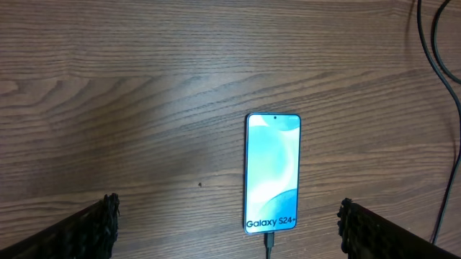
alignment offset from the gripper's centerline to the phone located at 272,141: Right: 54 mm, down: 74 mm.
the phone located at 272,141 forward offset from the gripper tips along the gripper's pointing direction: 195 mm.
